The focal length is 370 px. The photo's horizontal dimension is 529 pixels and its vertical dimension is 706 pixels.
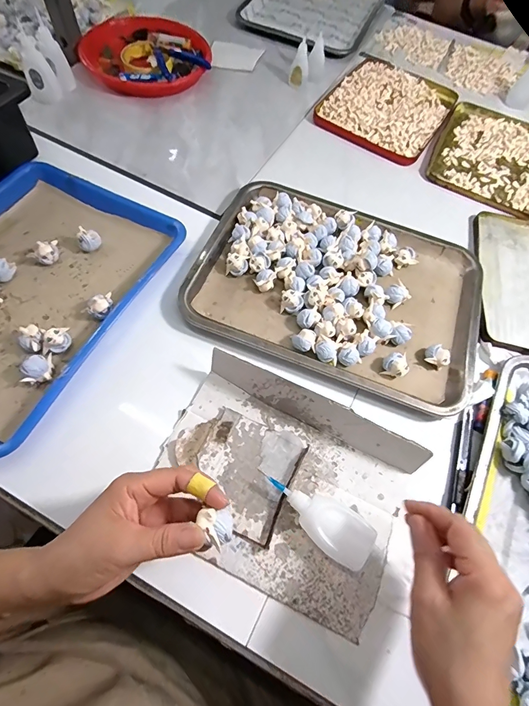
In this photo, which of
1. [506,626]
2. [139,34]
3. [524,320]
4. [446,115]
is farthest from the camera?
[139,34]

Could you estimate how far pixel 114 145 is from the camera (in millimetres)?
564

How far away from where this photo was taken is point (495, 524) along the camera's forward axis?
357 millimetres

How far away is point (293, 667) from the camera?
29.7 centimetres

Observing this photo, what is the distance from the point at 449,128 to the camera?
62.8 centimetres

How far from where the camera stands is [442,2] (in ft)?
2.895

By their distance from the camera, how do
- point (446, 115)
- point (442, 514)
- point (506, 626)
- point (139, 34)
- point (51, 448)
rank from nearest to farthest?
1. point (506, 626)
2. point (442, 514)
3. point (51, 448)
4. point (446, 115)
5. point (139, 34)

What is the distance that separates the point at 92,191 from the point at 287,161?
29.5 centimetres

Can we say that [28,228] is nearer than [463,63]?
Yes

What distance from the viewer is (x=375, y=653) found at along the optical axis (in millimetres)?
305

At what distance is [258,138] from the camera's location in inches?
23.10

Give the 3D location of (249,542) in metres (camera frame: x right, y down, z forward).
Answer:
(-0.014, 0.171, 0.331)

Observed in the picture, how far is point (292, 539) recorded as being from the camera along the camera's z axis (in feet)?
1.102

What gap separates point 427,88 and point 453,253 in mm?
395

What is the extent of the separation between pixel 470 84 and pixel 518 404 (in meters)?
0.663

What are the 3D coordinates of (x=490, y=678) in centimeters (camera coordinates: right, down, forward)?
(13.1, 18.8, 21.1)

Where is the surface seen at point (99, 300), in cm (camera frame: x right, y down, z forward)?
(-18.2, -5.8, 40.4)

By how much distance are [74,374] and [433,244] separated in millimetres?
473

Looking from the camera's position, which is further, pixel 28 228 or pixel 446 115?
pixel 446 115

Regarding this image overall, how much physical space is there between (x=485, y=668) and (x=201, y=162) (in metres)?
0.622

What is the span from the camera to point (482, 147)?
61.3cm

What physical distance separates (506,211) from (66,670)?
2.358ft
